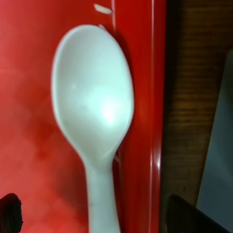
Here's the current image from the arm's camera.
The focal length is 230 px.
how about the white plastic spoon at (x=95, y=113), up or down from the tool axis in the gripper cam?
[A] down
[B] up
[B] up
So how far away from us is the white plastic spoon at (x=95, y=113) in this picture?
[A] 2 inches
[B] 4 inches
[B] 4 inches
